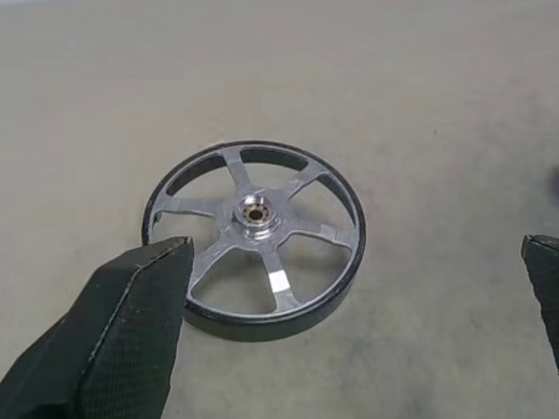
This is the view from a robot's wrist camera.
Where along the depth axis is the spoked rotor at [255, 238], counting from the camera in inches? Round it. It's about 7 inches away.
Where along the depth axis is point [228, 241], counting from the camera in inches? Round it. It's about 7 inches away.
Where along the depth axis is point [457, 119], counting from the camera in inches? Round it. It's about 11 inches away.
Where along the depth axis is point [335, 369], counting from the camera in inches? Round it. It's about 6 inches away.
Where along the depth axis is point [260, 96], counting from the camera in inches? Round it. It's about 12 inches away.
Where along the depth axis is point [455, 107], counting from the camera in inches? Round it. It's about 12 inches away.
